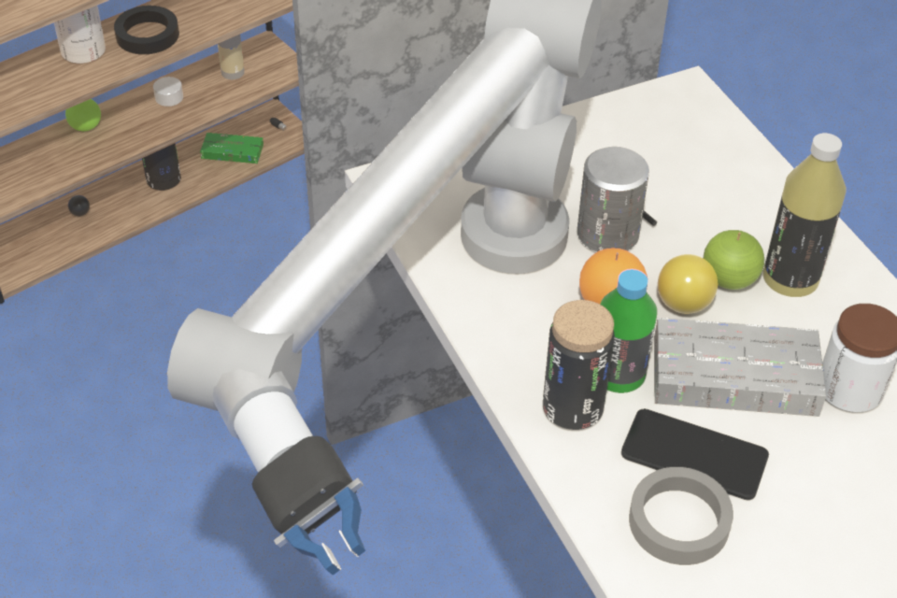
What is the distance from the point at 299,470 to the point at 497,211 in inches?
17.54

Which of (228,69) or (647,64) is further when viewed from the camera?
(228,69)

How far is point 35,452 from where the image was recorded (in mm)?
2327

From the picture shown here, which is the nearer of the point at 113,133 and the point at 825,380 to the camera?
the point at 825,380

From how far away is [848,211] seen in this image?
8.982 ft

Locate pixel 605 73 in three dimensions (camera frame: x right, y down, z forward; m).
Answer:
(0.219, -0.316, 2.023)

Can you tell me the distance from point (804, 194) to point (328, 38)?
61.1cm

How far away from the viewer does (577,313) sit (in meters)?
1.437

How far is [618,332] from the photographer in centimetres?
147.9

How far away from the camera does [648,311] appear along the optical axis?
1.476m

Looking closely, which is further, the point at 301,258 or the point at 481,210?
the point at 481,210

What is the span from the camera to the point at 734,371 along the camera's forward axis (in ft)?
4.999

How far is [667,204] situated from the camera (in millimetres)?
1750

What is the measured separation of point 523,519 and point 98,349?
31.29 inches

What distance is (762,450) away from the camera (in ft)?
4.880

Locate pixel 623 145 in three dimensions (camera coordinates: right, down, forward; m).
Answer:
(0.221, -0.194, 1.822)

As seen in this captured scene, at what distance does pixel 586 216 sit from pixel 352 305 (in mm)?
566
